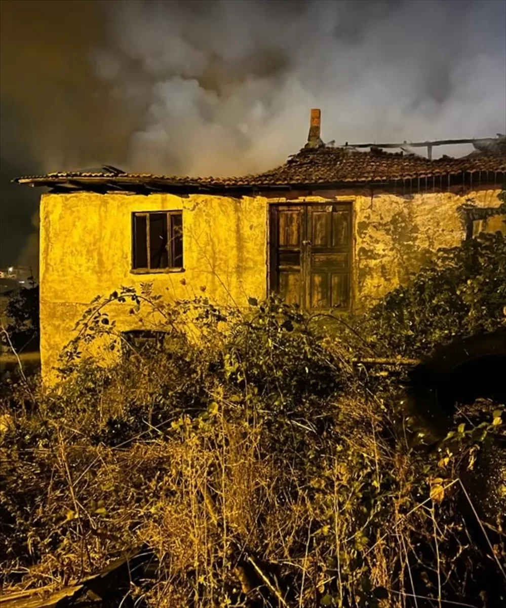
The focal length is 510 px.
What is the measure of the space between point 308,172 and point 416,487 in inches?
271

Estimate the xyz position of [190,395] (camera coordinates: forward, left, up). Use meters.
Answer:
(4.20, 0.52, -0.76)

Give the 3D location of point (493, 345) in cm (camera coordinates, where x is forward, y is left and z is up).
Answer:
(401, -189, -32)

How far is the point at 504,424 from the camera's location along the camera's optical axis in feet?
10.4

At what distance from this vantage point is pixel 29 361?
8758 mm

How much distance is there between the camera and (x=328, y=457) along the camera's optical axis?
10.8 feet

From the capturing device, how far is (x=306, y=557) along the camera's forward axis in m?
2.55

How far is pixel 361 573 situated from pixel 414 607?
32cm

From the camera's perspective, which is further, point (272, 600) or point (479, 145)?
point (479, 145)

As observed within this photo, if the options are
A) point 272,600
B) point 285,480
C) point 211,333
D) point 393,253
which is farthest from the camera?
point 393,253

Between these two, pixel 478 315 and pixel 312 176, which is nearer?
pixel 478 315

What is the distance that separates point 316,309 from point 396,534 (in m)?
6.38

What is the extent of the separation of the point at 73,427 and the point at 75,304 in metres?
5.70

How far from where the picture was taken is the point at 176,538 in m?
2.71

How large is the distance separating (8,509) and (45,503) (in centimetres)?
21

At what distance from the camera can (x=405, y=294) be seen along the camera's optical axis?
22.8 feet

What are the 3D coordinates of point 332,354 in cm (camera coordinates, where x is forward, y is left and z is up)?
(443, -69, -44)

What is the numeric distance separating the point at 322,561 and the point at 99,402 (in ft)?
8.62

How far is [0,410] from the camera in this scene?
4.57 meters

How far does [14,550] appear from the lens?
9.97 ft

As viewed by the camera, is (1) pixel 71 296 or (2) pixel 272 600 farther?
(1) pixel 71 296

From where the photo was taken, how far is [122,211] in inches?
358

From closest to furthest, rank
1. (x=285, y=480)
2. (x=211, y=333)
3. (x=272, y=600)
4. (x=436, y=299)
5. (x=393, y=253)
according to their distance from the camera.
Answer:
(x=272, y=600) < (x=285, y=480) < (x=211, y=333) < (x=436, y=299) < (x=393, y=253)
